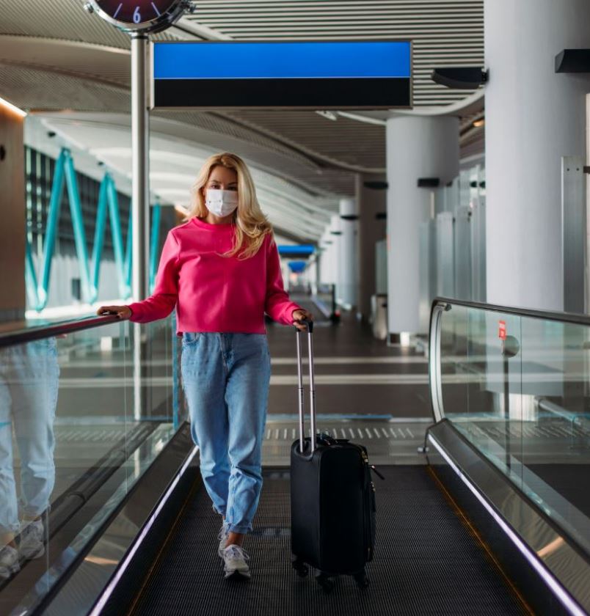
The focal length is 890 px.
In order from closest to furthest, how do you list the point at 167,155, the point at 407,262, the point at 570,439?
the point at 570,439
the point at 407,262
the point at 167,155

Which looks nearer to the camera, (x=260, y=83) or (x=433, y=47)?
(x=260, y=83)

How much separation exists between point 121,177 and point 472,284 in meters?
29.5

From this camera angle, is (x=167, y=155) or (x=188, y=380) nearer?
(x=188, y=380)

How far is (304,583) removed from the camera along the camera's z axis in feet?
11.7

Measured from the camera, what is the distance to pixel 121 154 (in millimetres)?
33844

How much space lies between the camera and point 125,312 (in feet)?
12.1

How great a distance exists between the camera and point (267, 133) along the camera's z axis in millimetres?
18609

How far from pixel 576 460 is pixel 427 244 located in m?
11.4

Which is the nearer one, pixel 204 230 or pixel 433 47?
pixel 204 230

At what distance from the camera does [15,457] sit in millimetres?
2721

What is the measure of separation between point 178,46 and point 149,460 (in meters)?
3.70

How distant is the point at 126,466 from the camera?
4020 mm

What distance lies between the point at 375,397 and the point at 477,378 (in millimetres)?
4079

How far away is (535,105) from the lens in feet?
23.4

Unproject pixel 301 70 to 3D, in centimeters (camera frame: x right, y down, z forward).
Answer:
(5, -187, 699)

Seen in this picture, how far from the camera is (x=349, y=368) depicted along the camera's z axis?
40.7 ft

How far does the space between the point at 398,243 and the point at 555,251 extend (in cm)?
862

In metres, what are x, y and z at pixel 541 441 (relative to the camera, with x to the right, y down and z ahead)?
(1.05, 0.57, 3.80)

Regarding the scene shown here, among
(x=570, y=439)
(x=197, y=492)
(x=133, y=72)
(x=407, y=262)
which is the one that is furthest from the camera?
(x=407, y=262)

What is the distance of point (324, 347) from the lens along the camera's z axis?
53.9 ft

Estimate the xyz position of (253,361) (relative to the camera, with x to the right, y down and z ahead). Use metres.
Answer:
(-0.17, 0.22, 3.69)

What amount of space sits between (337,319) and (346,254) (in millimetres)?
10807
